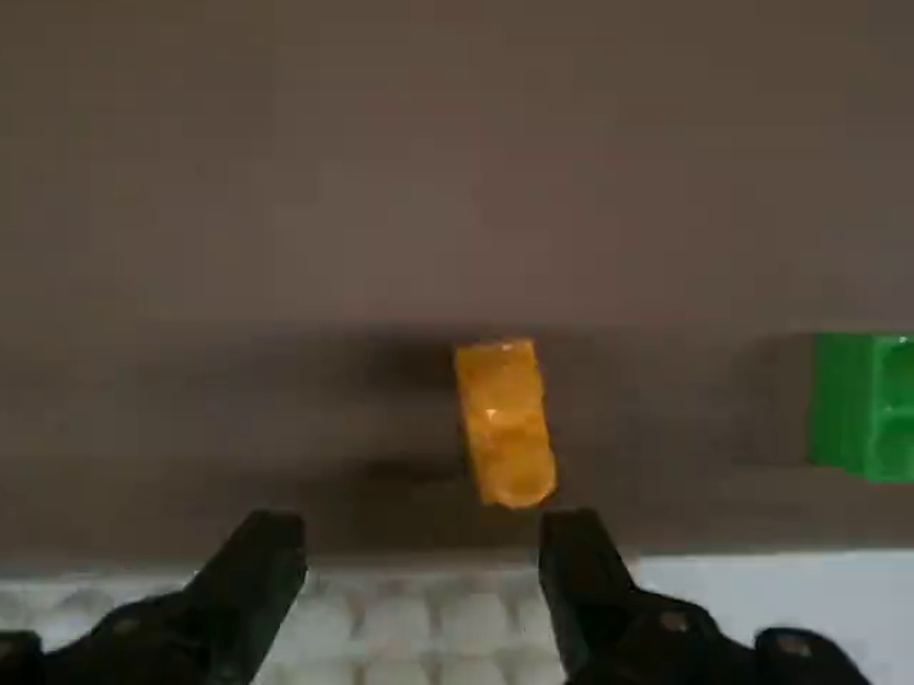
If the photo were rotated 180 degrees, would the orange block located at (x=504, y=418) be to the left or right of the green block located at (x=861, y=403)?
right
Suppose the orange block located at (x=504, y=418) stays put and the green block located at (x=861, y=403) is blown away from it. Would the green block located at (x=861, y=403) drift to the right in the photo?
yes
